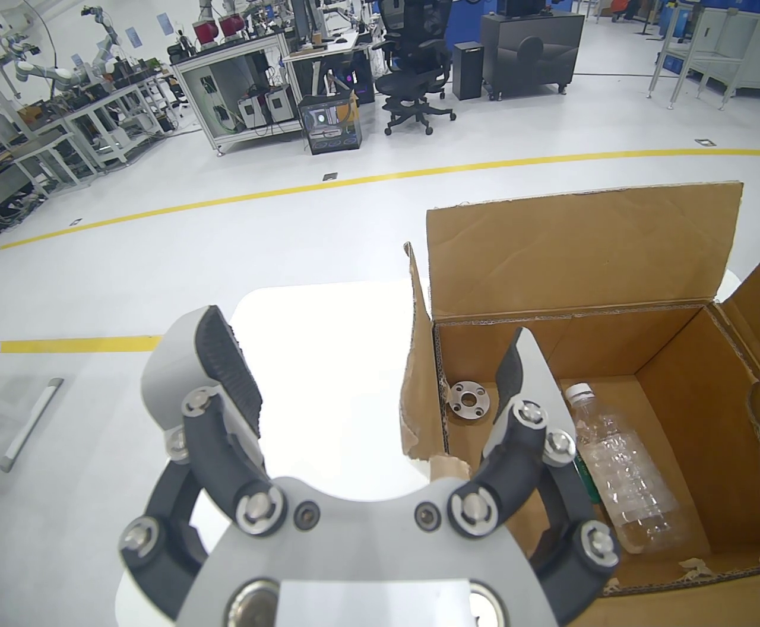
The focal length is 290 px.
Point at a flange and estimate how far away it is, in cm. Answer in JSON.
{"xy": [469, 402], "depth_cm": 40.5}
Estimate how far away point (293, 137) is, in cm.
294.7
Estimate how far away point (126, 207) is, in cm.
255.9
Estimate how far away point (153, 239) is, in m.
2.10
